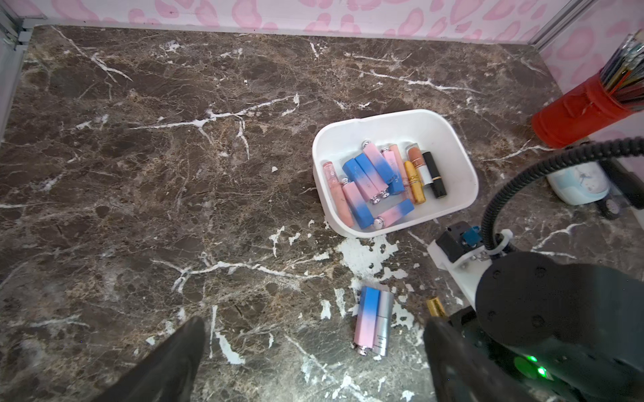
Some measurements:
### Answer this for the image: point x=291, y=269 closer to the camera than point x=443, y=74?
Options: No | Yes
Yes

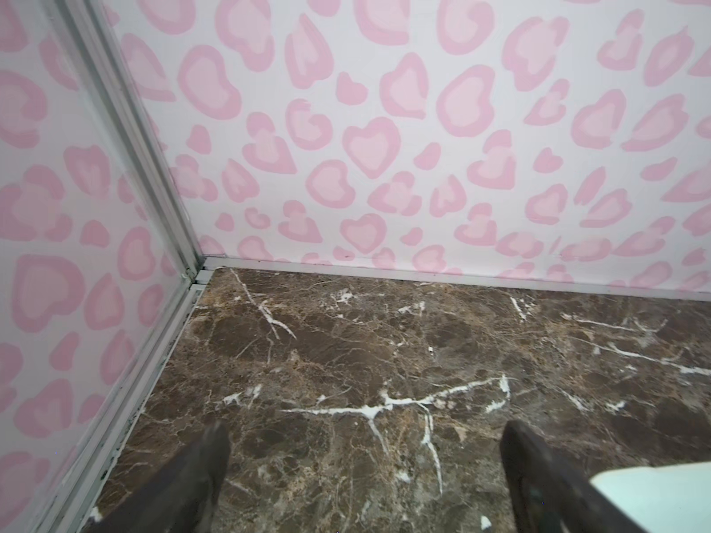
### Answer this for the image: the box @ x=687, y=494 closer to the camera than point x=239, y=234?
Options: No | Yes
Yes

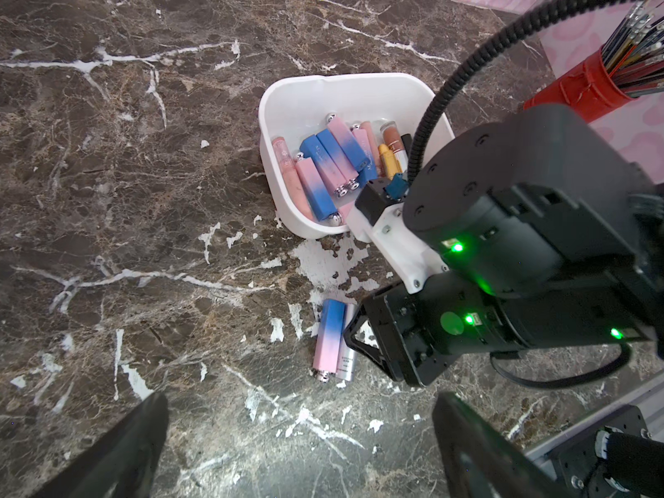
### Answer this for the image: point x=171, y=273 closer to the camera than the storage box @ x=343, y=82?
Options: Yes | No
Yes

